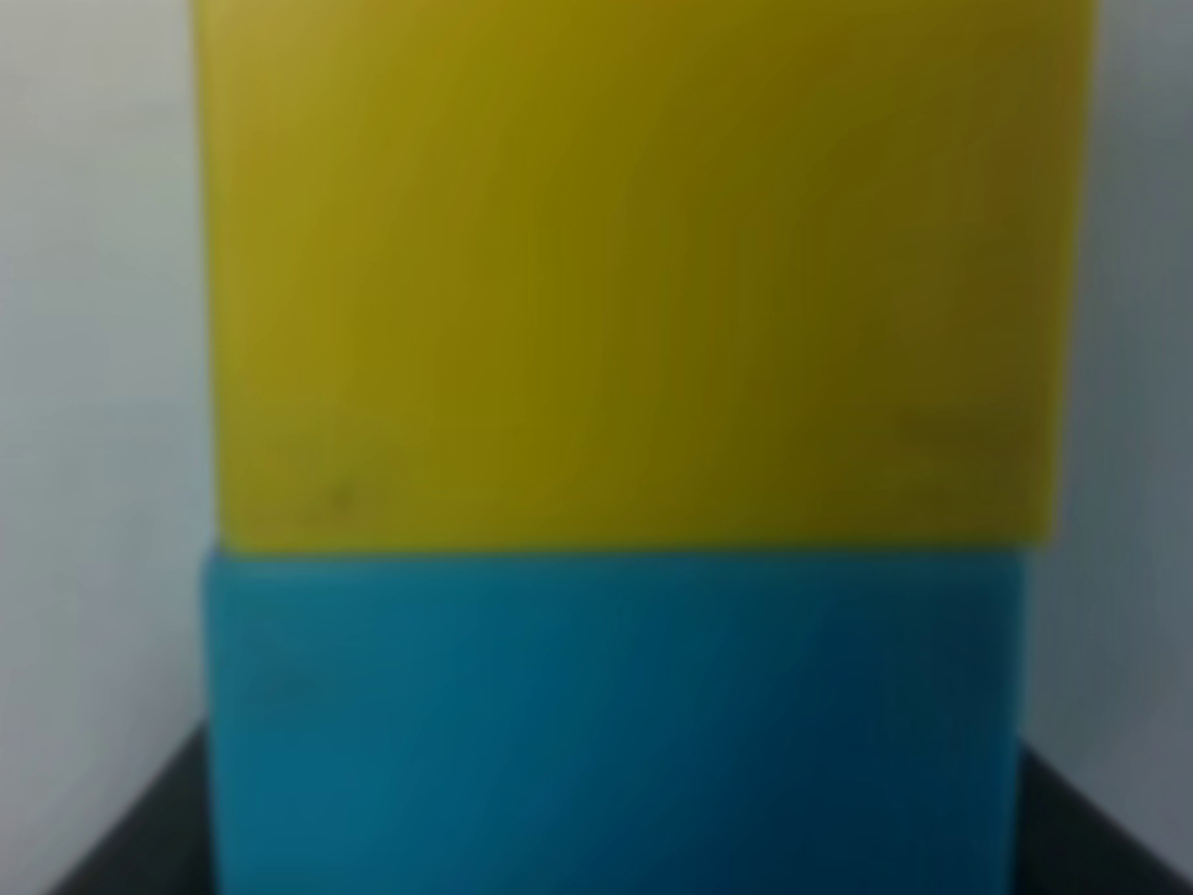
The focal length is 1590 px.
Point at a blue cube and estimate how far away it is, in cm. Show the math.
Location: (621, 757)
Edge pixels: (210, 766), (1016, 766)
Size in the image = 1016 - 210 = 806 px
True size ≈ 4.5 cm
Depth = focal length × true size / size in the image = 1590 × 4.5 / 806 = 8.9 cm
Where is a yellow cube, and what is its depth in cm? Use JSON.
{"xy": [631, 116], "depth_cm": 8.1}
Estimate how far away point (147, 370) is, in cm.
10.9
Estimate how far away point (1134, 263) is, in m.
0.109
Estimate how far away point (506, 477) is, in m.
0.085
